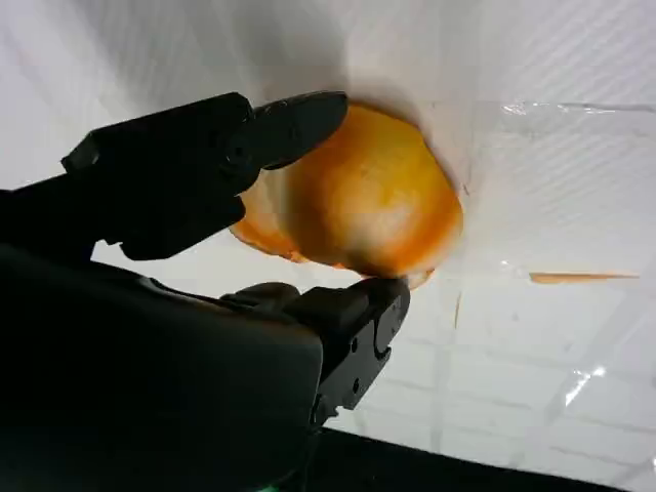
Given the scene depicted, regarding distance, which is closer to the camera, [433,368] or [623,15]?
[623,15]

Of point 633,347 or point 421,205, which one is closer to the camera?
point 421,205

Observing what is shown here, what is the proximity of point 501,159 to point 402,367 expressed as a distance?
229mm

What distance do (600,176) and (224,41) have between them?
0.506 ft

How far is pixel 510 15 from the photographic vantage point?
11.9cm

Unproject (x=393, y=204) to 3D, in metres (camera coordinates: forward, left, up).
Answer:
(0.145, -0.023, 0.016)

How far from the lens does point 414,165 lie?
0.482 feet

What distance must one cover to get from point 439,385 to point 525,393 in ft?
0.226

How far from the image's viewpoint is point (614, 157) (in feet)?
0.470

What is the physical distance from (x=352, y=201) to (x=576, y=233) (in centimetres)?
10.6

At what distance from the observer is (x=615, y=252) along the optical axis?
6.97 inches

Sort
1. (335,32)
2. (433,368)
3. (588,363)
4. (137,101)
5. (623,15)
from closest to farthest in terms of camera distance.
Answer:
(623,15) < (335,32) < (137,101) < (588,363) < (433,368)

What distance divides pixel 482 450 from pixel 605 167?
0.422 m

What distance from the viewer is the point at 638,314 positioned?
0.669 feet

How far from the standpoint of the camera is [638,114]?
0.426 feet

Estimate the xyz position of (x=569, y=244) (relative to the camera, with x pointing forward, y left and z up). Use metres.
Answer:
(0.182, -0.110, 0.003)

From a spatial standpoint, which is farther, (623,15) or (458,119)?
(458,119)

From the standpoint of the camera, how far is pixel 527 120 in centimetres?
14.3

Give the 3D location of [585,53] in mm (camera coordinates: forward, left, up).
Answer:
(121, -78, 60)

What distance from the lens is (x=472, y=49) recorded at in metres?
0.130

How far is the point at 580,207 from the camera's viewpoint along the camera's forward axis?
164mm

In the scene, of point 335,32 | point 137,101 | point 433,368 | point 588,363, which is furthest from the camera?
point 433,368

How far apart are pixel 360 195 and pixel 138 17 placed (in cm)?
11.9
